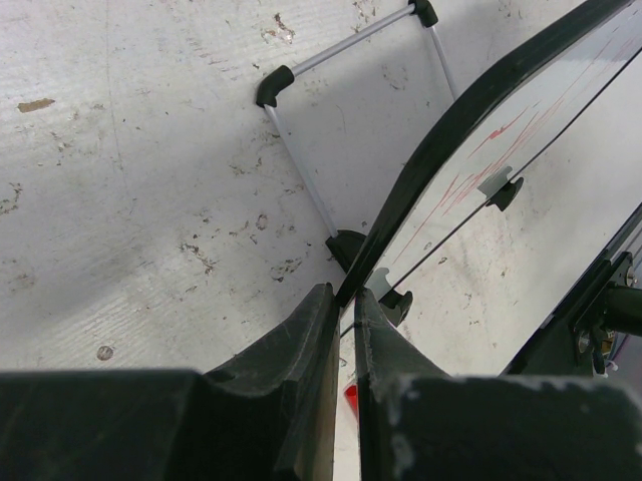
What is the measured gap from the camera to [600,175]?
515 millimetres

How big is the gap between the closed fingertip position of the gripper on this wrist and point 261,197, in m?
0.112

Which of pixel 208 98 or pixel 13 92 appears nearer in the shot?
pixel 13 92

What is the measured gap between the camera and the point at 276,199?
0.251 meters

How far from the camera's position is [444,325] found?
0.357m

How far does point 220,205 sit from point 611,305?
0.529 meters

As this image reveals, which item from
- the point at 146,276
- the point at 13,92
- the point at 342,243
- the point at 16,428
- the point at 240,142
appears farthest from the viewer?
the point at 342,243

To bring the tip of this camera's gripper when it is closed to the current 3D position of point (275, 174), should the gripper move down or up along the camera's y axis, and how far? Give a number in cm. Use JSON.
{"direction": "up", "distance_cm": 5.6}

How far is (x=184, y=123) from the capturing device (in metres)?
0.216

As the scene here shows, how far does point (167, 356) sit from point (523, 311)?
357mm

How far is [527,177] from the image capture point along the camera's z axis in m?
0.410

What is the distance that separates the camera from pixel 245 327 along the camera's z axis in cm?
24.7

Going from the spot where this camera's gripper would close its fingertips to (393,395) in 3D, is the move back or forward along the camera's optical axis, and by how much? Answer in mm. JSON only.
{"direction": "back", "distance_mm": 116}

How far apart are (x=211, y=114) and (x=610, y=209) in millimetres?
549

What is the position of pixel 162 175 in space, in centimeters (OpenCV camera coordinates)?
(-7.5, -3.1, 21.3)

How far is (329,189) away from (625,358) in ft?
2.077

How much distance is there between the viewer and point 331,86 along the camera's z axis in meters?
0.264

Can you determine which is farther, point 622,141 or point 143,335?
point 622,141

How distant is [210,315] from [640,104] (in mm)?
654

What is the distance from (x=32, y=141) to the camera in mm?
183

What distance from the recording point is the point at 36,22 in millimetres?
180

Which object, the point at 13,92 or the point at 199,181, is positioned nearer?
the point at 13,92

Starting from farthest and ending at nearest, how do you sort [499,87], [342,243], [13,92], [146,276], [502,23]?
[502,23] → [342,243] → [146,276] → [13,92] → [499,87]

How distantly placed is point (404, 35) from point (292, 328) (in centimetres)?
26.0

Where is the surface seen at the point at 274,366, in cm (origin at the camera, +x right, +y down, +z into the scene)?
(-0.8, 2.3, 8.0)

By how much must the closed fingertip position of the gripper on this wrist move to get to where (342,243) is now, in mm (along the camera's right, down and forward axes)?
(6, -17, 126)

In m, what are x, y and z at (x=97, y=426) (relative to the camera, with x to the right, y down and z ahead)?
(-0.016, 0.014, 0.033)
